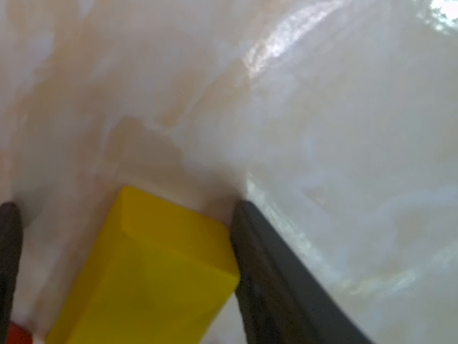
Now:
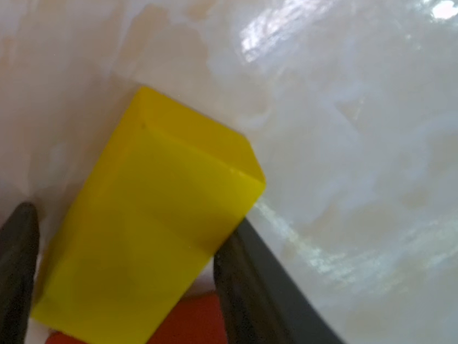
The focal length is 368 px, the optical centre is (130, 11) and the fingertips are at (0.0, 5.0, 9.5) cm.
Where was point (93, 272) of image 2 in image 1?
out of view
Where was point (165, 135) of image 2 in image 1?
[143, 242]
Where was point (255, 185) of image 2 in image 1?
[230, 280]
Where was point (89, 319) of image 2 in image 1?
out of view
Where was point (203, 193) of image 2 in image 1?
[183, 290]
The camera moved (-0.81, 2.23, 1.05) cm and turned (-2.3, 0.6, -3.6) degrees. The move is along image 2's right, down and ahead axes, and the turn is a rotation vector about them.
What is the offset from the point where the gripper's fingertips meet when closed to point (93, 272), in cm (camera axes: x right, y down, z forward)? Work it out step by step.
In image 1: out of view, so can't triangulate
Depth by eye: about 8.8 cm
Right of the camera: about -0.9 cm
Down from the camera: about 5.8 cm
Offset = (right, down, depth) - fingertips = (-0.9, 5.8, 8.8) - (0.0, 5.0, 9.5) = (-0.9, 0.8, -0.7) cm
Between the fingers? yes
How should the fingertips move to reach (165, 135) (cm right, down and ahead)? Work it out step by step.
In image 1: (143, 242)
Lens distortion: small, but non-square pixels can throw off triangulation
Depth by eye: about 7.6 cm
Right of the camera: about 0.7 cm
Down from the camera: about 2.4 cm
Offset = (right, down, depth) - fingertips = (0.7, 2.4, 7.6) - (0.0, 5.0, 9.5) = (0.7, -2.6, -1.9) cm
Between the fingers? no
